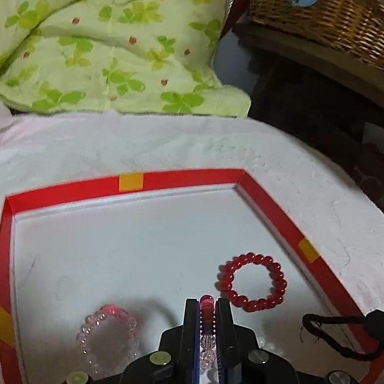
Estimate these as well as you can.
Operator: How much farther into the scene does point x=354, y=146 lie than point x=292, y=334, in centimeters?
Robot: 53.4
Operator: How much farther into the scene does point x=315, y=41 lie than point x=188, y=314, in centimeters?
Robot: 42.7
Operator: How much farther into the scene does point x=180, y=181 lie than point x=314, y=331, in centimeters?
Robot: 10.3
Operator: At what distance from the camera does point x=336, y=373 appear, in centimeters?
Robot: 5.6
Operator: Give me the direct distance from point x=354, y=146 to point x=315, y=41. Measure in centimeters.
Robot: 35.9
